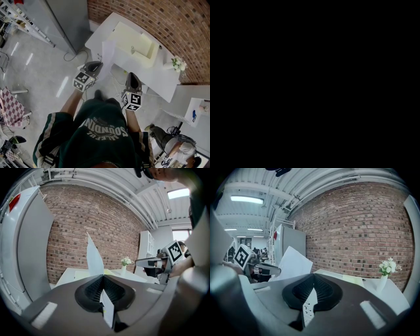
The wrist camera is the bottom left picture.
Input: Depth estimate for the spot at pixel (143, 213), please.
[A] 1.153 metres
[B] 0.777 metres
[C] 1.711 metres
Output: A
Input: Which sits further from the lens, the spot at pixel (97, 217) or the spot at pixel (87, 274)?
[A] the spot at pixel (87, 274)
[B] the spot at pixel (97, 217)
Output: B
Input: For the spot at pixel (141, 214) and the spot at pixel (77, 265), which is farther from the camera?
[A] the spot at pixel (77, 265)
[B] the spot at pixel (141, 214)
Output: B
Input: Say how far the spot at pixel (97, 217) is from the spot at pixel (143, 213).
[A] 1.072 metres
[B] 1.606 metres
Output: B
Input: Estimate how far from the lens the spot at pixel (116, 256) is.
[A] 0.734 metres
[B] 0.509 metres
[C] 1.058 metres
[D] 0.353 metres
Output: C
Input: How far is the spot at pixel (106, 217) from where the picture was taken?
[A] 0.516 metres
[B] 0.887 metres
[C] 0.299 metres
[D] 1.528 metres
Output: B
Input: Compute the norm of the vector from the spot at pixel (77, 265) to the spot at pixel (87, 274).
[A] 0.258 metres
[B] 0.081 metres
[C] 0.144 metres
[D] 0.461 metres
Output: A
